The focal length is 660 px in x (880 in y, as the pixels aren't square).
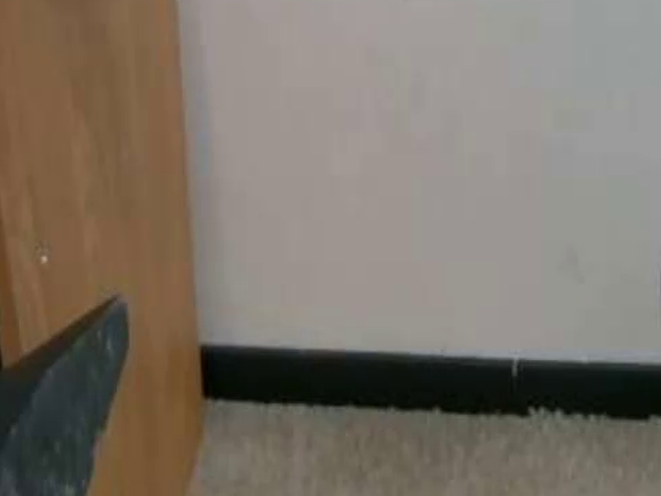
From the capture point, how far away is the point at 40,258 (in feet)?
1.19

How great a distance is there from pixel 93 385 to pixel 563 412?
77.3 centimetres

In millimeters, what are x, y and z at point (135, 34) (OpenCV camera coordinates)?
(-145, -120, 496)

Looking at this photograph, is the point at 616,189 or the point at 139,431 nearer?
the point at 139,431

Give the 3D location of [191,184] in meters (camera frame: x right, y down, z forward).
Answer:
(-0.146, -0.051, 0.704)

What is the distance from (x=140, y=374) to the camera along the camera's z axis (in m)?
0.52

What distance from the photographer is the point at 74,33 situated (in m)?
0.39

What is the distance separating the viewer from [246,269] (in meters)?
0.74

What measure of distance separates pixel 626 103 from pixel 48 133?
0.55 meters

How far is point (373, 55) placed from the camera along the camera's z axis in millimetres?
658

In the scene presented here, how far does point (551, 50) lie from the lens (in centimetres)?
65.3

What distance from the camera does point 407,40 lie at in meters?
0.65

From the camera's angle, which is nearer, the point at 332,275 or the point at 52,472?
the point at 52,472

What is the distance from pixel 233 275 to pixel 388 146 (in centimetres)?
20.3

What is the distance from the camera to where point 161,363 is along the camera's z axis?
57.9 cm

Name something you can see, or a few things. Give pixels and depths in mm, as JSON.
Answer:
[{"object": "white wall", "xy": [577, 38], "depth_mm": 648}]

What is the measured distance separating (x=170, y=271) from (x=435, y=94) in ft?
0.96

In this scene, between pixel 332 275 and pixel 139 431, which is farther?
pixel 332 275
